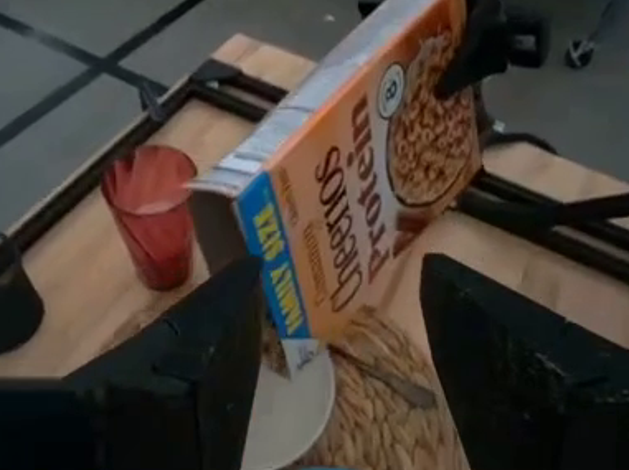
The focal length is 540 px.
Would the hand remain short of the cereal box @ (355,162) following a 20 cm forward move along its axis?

Yep.

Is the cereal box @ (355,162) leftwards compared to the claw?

Nope.

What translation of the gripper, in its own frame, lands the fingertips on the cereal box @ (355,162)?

Right by 2.7 cm, down by 5.6 cm and forward by 26.8 cm.

